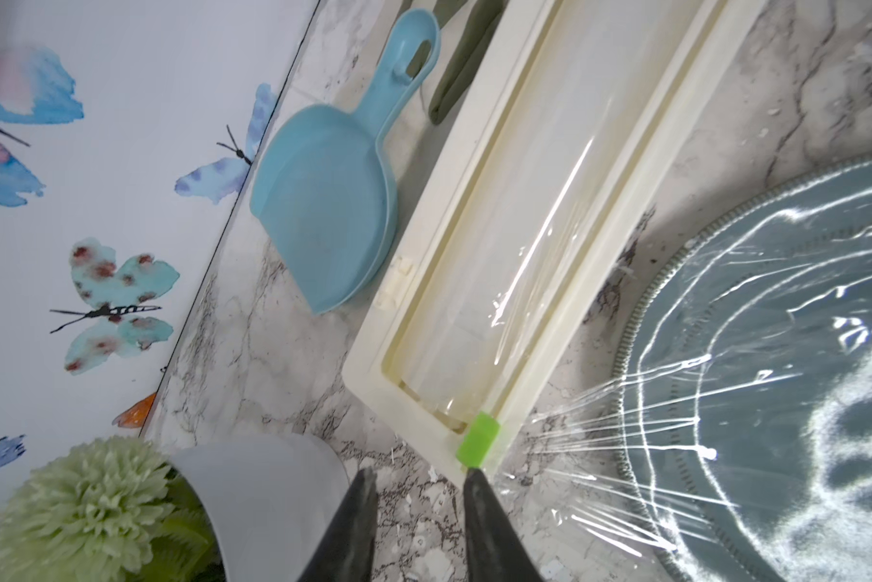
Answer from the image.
If the camera pans right, will the plastic wrap at pixel <707, 463> drift toward the middle of the frame?
=> yes
Would turning the camera right swing it away from or toward the plastic wrap at pixel <707, 463>?
=> toward
Were the light-blue dustpan at pixel <323, 199> moved across to the gripper's other side, would it appear right of the gripper in the image?
=> yes
